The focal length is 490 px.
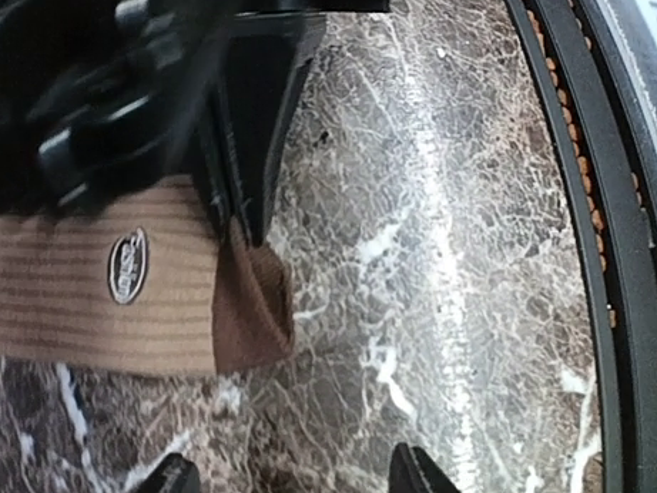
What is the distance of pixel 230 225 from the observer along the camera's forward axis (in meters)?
0.15

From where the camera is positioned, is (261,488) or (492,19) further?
(492,19)

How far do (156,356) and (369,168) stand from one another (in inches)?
4.06

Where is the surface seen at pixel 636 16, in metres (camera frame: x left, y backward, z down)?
(-0.172, -0.212, -0.121)

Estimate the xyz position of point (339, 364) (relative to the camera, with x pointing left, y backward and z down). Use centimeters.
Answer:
(-0.4, -16.5, 4.0)

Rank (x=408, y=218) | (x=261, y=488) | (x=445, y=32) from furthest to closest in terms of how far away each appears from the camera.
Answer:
1. (x=445, y=32)
2. (x=408, y=218)
3. (x=261, y=488)

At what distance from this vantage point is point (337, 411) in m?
0.16

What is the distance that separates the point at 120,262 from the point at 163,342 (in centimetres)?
3.2

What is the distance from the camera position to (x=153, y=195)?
16.8 centimetres

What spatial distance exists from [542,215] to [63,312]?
18.6 cm

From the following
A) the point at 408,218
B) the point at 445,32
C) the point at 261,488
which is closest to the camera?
the point at 261,488

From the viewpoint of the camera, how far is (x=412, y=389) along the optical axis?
6.47 inches

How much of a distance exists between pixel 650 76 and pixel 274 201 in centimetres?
19.9

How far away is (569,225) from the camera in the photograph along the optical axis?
18.3 cm

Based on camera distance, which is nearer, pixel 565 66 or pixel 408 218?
pixel 408 218

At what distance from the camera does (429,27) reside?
20.0 cm

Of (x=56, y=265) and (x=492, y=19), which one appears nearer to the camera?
(x=56, y=265)

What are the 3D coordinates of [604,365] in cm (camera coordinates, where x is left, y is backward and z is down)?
(-11.0, -17.1, 4.8)

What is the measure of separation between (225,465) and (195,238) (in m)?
0.08

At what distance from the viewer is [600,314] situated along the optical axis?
0.575ft

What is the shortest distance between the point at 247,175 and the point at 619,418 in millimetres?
170

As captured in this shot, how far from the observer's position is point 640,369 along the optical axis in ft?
0.56

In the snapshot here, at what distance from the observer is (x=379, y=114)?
0.19 meters
